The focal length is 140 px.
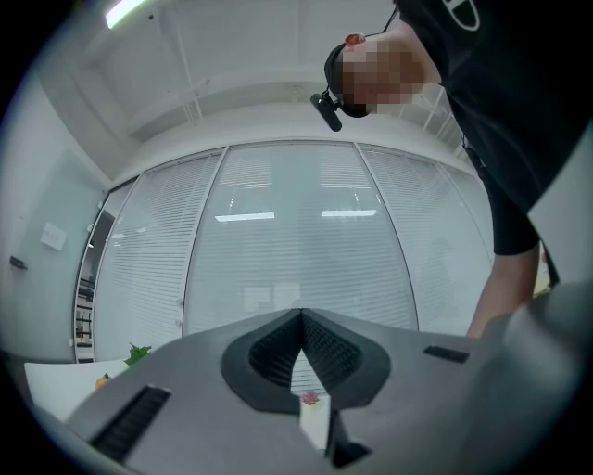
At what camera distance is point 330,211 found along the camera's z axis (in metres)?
0.752

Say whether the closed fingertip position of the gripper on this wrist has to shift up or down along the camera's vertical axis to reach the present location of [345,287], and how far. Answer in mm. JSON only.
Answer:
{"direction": "down", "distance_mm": 161}

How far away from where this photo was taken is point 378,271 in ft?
1.997

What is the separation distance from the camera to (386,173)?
0.917 meters

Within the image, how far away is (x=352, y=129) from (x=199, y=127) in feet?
6.091

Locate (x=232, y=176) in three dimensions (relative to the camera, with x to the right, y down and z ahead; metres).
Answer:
(-0.456, -0.429, 0.870)

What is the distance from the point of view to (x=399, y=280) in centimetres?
58.5

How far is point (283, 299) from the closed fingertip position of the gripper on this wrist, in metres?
0.501

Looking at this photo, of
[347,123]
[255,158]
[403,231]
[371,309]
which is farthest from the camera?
[347,123]

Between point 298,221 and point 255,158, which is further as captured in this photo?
point 255,158

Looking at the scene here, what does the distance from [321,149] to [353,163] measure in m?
0.284

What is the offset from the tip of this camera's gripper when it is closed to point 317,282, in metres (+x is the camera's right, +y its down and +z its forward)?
(0.076, 0.139, 0.483)

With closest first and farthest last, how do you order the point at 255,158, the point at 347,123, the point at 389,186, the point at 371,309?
1. the point at 371,309
2. the point at 389,186
3. the point at 255,158
4. the point at 347,123

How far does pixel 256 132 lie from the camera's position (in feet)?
3.624

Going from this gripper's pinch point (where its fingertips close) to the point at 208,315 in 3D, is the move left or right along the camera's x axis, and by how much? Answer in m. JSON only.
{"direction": "left", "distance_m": 0.407}

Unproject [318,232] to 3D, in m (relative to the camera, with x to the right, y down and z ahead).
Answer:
(0.102, -0.031, 0.696)

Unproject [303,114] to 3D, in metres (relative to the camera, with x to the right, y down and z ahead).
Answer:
(0.062, -1.424, 1.294)

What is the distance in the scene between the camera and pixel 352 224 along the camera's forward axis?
71.5cm

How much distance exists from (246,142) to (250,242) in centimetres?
94.7

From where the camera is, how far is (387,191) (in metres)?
0.828

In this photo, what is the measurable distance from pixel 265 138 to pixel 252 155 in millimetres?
231

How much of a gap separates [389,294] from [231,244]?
80.4cm

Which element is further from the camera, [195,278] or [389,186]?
[389,186]

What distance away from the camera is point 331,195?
0.800 m

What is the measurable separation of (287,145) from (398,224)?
1023mm

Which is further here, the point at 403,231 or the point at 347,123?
the point at 347,123

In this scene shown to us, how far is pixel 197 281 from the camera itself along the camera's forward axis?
574 mm
